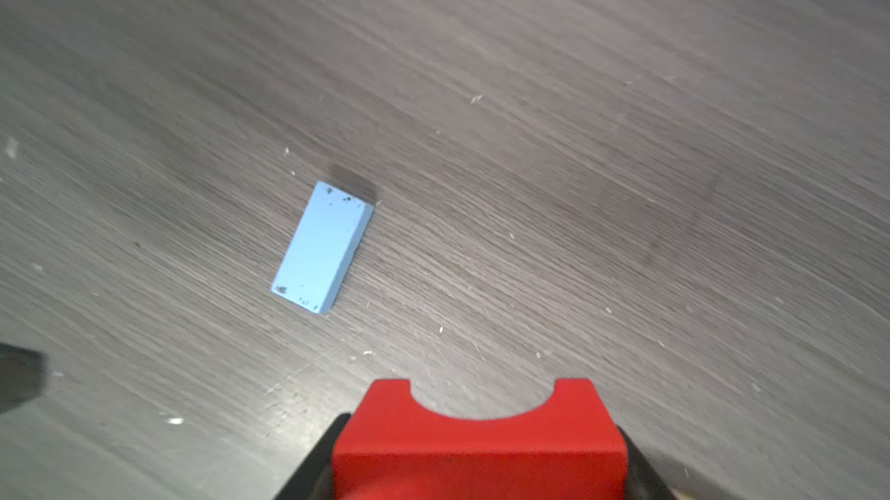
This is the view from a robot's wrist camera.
If the picture were rotated 90 degrees to the left, would the red arch block at (478, 469) sit above or below the light blue plank at (323, 245)? Return JSON.
Answer:
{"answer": "above"}
To separate the red arch block at (478, 469) from the light blue plank at (323, 245) by inserting the gripper between them, on which side of the light blue plank at (323, 245) does it enter in the image, left or right? Return JSON.
Answer:
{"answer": "right"}
Under the rule 'ignore the light blue plank at (323, 245) unless it is the nearer of it and the red arch block at (478, 469) to the lens', is the light blue plank at (323, 245) ignored? Return JSON.
Answer:
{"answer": "yes"}
Using a camera frame where z increases straight out from the lens, is the z value of the red arch block at (478, 469) larger than that of the light blue plank at (323, 245)? Return JSON.
Answer:
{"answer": "no"}
In top-left-origin pixel coordinates, is the y of the red arch block at (478, 469) minus the y of the light blue plank at (323, 245) positive or negative? Return JSON.
Answer:
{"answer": "positive"}
